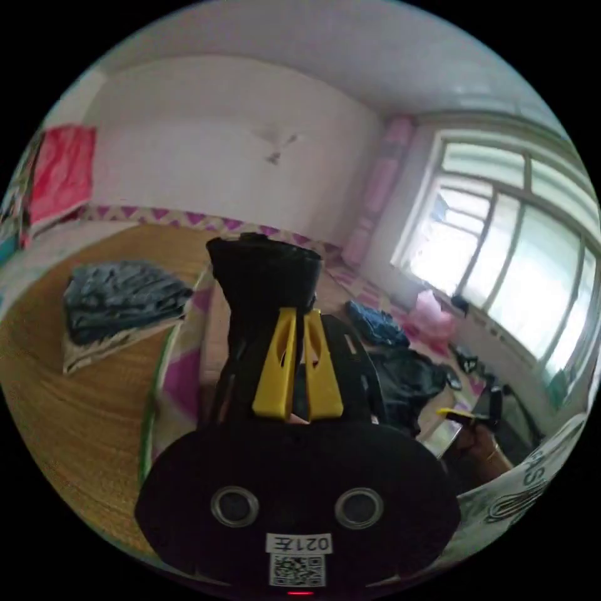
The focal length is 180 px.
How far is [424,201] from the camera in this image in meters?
1.305

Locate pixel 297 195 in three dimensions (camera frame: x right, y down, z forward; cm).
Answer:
(-6.4, -112.6, 162.6)

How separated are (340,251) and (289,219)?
742 mm

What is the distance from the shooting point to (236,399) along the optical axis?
6.3 cm

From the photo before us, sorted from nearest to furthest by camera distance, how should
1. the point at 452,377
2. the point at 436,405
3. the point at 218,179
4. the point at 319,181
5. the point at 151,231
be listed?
the point at 436,405, the point at 452,377, the point at 151,231, the point at 218,179, the point at 319,181

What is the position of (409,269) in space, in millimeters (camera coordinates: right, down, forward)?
(1012, -334, 1504)

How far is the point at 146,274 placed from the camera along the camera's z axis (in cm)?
40.8

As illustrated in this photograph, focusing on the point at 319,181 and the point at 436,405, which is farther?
the point at 319,181

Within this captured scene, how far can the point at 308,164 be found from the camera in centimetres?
147.1

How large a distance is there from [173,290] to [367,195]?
197.7 centimetres

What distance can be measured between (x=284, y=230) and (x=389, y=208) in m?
1.144

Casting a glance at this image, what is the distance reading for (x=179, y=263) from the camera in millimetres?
764

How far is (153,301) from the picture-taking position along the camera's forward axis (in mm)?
359

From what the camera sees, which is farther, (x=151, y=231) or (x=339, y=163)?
(x=339, y=163)

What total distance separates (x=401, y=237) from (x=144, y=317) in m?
1.883

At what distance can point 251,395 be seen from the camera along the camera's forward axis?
0.214 ft

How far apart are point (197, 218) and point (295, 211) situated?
1.001 metres

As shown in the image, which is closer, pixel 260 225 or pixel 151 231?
pixel 151 231

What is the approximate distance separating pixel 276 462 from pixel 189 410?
37.2cm

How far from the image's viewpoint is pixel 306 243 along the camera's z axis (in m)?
1.960

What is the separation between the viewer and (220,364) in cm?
39.9

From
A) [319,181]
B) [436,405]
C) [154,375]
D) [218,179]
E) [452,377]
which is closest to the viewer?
[154,375]

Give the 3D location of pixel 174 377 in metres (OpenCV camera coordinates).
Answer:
(-0.296, 0.169, 0.326)
